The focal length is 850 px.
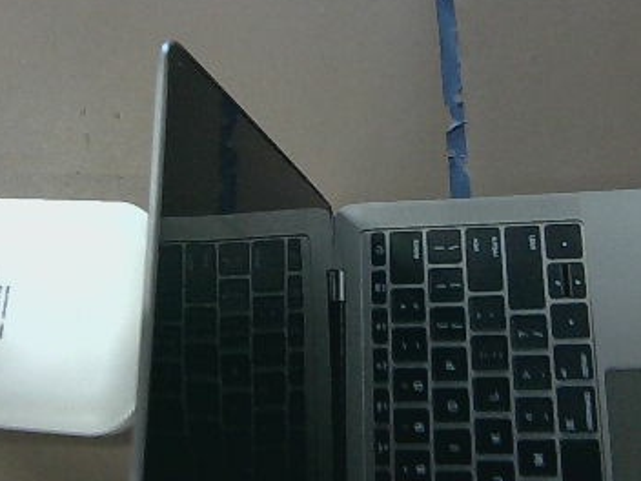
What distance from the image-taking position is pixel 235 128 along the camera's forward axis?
28.9 cm

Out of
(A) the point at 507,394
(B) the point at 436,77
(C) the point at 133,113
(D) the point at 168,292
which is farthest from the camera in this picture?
(C) the point at 133,113

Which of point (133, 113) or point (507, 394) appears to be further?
point (133, 113)

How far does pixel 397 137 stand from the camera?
44.2 cm

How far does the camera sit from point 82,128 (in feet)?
1.569

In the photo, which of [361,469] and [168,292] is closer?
[168,292]

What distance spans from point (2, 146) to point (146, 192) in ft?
0.314

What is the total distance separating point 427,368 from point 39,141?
253 millimetres

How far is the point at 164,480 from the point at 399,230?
0.768 ft

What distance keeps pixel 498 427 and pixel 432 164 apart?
0.436 feet

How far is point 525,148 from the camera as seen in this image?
0.429 m

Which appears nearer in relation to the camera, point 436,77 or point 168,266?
point 168,266

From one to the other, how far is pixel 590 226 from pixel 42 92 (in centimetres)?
31.3

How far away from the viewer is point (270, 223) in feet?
1.054

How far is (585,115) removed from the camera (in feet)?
1.398

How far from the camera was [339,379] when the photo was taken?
41.3cm

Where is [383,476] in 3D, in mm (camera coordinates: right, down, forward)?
(29, 110, 404)

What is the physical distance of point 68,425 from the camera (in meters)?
0.423

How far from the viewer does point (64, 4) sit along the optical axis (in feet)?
1.638

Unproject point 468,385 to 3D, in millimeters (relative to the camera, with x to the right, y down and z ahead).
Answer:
(70, 68, 405)

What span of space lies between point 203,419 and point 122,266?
0.677 feet

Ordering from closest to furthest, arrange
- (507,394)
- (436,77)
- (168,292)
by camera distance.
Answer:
(168,292) → (507,394) → (436,77)

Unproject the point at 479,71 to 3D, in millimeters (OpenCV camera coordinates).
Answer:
(84, -88, 441)
